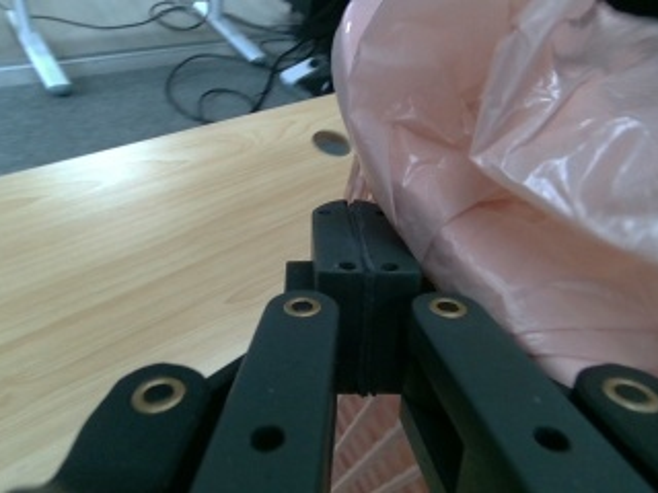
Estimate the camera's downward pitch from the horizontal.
47 degrees
